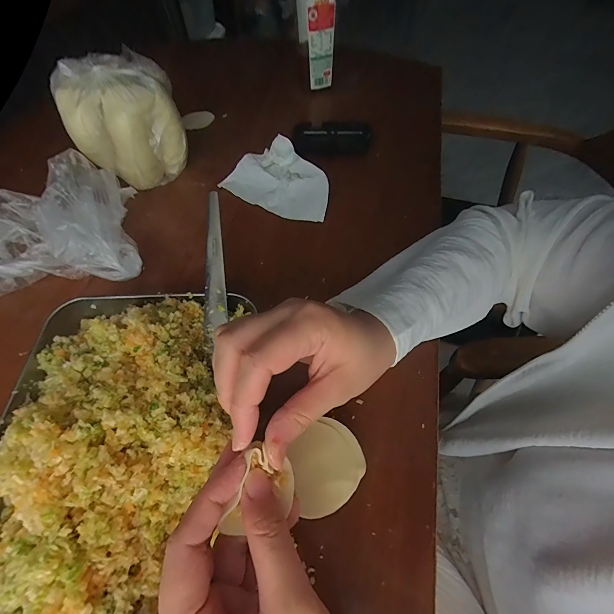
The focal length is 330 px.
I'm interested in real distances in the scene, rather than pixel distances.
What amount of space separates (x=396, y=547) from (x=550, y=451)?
0.147m

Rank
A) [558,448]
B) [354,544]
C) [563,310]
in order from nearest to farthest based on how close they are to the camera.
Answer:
[354,544] → [558,448] → [563,310]

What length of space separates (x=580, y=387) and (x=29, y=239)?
0.570 metres

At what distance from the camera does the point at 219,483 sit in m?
0.160

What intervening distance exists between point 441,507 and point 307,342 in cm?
37.6

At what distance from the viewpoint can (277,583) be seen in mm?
135

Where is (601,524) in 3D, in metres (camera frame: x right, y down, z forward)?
(0.193, 0.143, 0.217)

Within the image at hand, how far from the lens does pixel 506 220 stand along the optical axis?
12.55 inches

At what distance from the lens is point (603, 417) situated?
236 mm

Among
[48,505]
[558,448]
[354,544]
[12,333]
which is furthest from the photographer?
[12,333]

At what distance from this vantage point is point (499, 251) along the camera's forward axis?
29.8cm

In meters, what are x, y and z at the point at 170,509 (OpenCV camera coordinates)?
(-0.096, 0.142, 0.222)

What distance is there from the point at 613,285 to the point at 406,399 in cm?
17.7

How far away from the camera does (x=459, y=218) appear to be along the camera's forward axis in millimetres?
346

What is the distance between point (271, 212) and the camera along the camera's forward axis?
416 mm

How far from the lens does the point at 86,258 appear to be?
32.5 cm

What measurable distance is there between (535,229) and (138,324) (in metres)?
0.354

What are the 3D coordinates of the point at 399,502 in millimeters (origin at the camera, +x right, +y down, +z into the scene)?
(71, 150, 248)

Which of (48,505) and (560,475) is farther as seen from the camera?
(560,475)

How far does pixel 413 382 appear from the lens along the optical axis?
294 mm

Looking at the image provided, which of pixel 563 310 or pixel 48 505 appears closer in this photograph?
pixel 48 505

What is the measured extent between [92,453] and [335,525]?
17.7cm

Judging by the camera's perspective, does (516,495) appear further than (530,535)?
Yes
